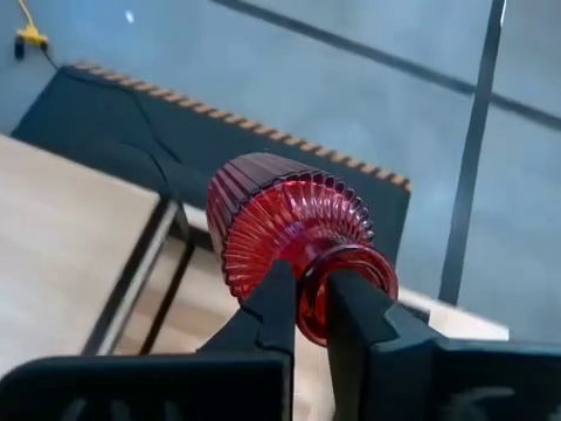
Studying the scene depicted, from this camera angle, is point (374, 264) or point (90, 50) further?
point (90, 50)

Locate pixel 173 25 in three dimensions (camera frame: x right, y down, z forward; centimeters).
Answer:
(-47.5, -82.2, 165.4)

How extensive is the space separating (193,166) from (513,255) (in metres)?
1.293

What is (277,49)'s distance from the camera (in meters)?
1.686

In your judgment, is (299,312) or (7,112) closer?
(299,312)

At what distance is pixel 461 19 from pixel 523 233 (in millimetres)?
1134

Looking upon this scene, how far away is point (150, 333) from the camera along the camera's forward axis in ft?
1.385

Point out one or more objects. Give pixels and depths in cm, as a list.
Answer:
- ribbed red vase (286, 228): 12.6 cm

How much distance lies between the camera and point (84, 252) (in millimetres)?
301

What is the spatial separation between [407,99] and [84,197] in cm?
162.4

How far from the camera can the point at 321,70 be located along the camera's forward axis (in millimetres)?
1676

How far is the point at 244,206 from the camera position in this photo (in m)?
0.129

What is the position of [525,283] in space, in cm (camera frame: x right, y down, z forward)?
(94.4, 28.3, 147.1)

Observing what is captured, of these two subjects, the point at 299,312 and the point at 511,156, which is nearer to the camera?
the point at 299,312

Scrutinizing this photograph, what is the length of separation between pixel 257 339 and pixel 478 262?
63.53 inches

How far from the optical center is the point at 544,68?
189.3 cm

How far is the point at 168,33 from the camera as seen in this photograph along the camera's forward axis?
1632 mm

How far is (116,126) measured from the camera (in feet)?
4.608
